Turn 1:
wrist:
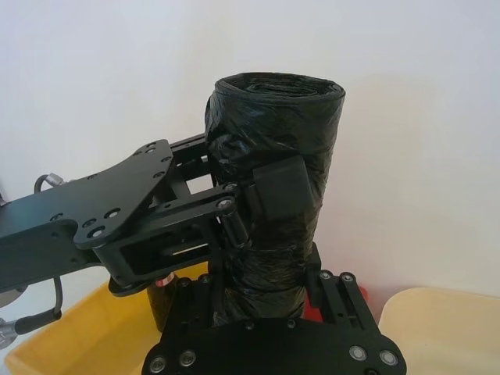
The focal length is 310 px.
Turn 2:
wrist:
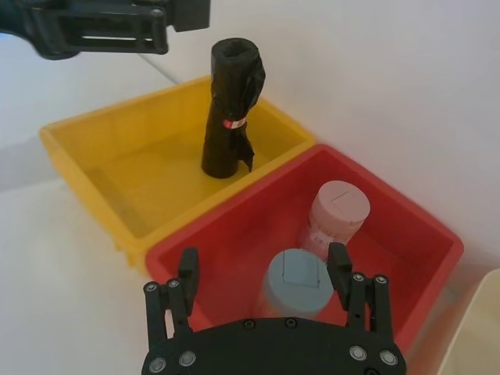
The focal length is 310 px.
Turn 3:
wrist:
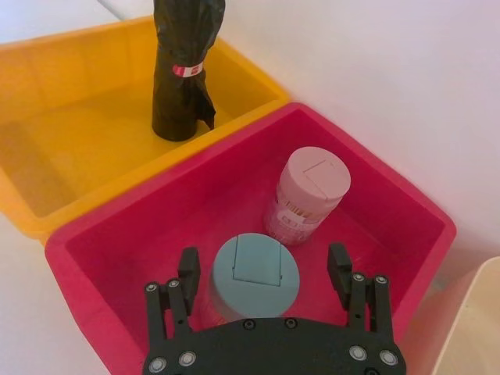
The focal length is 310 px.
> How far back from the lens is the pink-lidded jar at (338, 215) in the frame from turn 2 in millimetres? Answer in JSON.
{"value_mm": 268}
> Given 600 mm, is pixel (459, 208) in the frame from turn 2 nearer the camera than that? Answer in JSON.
{"value": true}
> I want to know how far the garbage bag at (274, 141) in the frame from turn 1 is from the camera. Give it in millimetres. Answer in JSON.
{"value_mm": 106}
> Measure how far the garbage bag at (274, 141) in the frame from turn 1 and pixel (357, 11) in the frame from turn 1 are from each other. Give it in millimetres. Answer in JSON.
{"value_mm": 222}
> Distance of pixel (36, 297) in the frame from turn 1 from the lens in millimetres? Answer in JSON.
{"value_mm": 559}
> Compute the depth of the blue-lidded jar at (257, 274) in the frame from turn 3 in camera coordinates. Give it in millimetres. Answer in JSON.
{"value_mm": 166}
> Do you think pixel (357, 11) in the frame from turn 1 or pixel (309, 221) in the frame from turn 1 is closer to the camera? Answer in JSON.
{"value": "pixel (309, 221) in the frame from turn 1"}
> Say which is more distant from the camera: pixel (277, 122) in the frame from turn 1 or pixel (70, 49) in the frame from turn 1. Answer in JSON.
{"value": "pixel (70, 49) in the frame from turn 1"}
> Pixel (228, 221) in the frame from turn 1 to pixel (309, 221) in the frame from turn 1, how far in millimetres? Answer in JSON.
{"value_mm": 39}
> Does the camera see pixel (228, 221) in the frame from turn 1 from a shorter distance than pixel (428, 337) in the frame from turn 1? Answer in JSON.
{"value": true}
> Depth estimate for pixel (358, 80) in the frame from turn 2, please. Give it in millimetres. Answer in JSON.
{"value_mm": 304}
